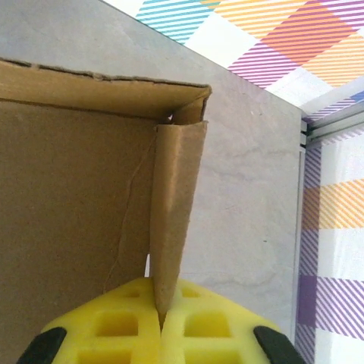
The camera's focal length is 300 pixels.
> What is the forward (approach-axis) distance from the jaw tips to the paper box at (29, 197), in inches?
0.9
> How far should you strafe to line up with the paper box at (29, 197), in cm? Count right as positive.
-4.6
